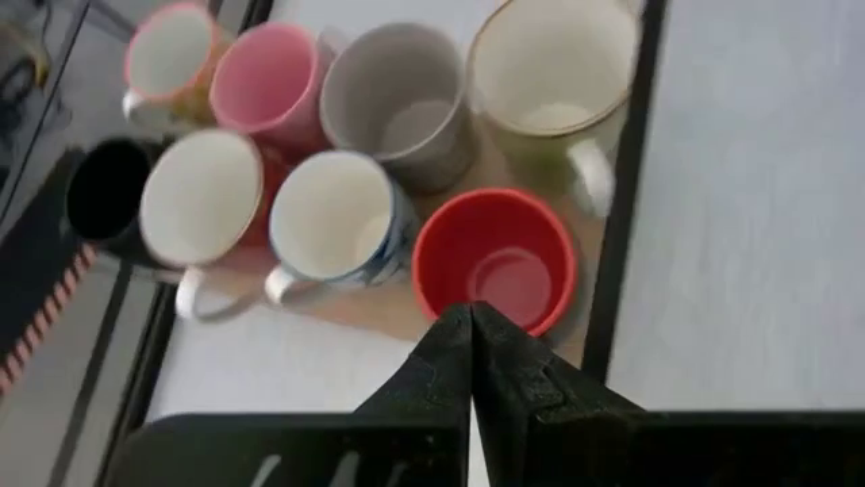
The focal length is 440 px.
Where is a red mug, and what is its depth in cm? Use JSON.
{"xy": [493, 265], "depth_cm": 29.1}
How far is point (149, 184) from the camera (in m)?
0.30
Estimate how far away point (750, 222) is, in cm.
34.4
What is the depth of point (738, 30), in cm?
38.0
